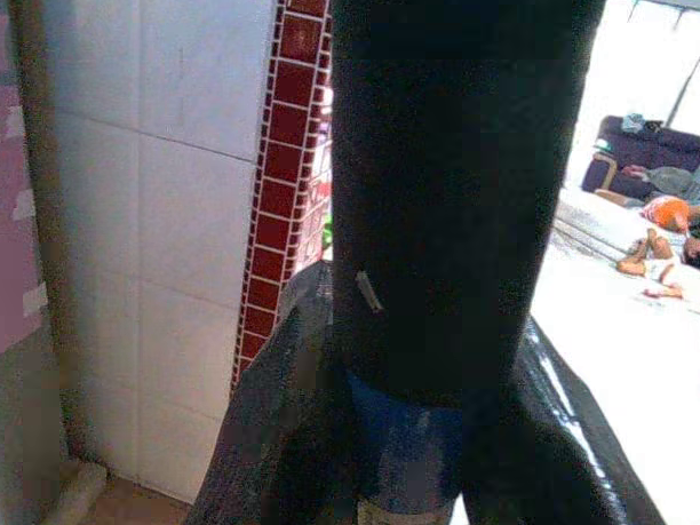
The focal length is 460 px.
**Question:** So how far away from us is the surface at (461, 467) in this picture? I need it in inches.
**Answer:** Depth: 2.7 inches.

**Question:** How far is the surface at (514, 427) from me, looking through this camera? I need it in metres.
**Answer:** I'd say 0.061 metres.

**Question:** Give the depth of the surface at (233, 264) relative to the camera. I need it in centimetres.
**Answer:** It's roughly 62.7 centimetres from the lens.

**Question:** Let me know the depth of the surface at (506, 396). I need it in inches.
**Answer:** Around 2.5 inches.

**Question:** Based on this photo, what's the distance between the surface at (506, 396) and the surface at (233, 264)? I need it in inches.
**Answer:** Best guess: 23.3 inches.

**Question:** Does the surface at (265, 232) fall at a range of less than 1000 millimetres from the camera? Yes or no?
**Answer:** yes

